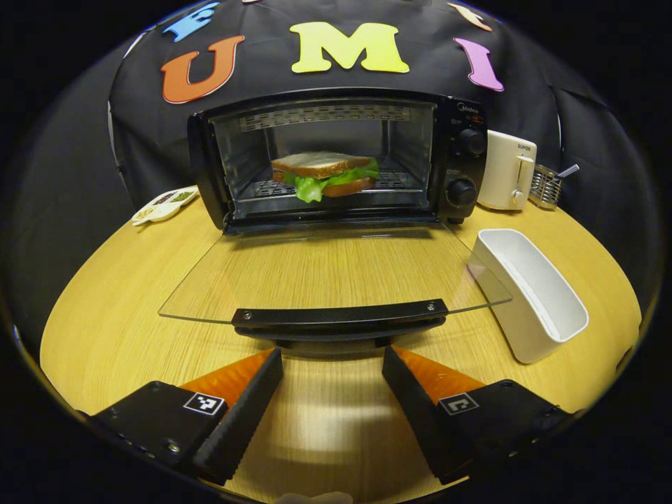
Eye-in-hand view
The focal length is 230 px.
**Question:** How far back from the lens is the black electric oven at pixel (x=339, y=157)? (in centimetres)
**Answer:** 25.7 centimetres

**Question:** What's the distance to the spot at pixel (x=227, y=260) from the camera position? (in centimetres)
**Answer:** 24.4 centimetres

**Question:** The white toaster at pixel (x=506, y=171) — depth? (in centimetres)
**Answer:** 25.3 centimetres

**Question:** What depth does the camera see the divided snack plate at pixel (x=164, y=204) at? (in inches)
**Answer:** 15.2 inches

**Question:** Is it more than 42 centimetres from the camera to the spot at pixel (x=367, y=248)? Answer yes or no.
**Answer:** No

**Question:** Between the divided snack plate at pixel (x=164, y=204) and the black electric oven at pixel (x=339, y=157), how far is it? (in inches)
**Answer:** 16.3 inches

